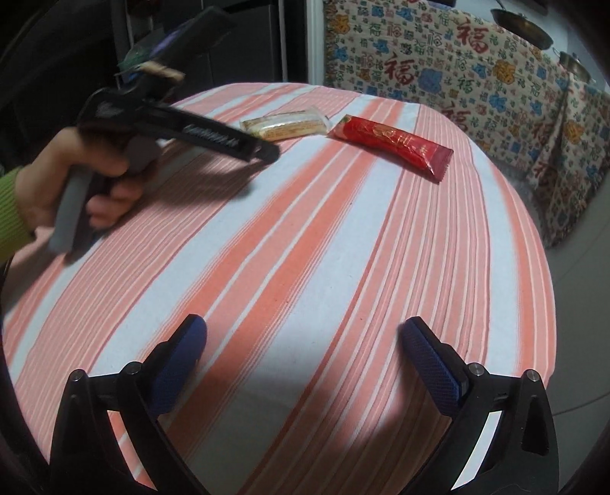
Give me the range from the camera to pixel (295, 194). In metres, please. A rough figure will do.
0.17 metres
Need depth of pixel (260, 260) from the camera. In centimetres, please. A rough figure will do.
13 centimetres
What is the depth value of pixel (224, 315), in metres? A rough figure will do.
0.11 metres
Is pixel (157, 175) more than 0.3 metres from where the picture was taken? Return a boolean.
false
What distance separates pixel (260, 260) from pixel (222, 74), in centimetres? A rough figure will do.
130 centimetres
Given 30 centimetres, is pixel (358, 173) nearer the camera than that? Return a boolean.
true
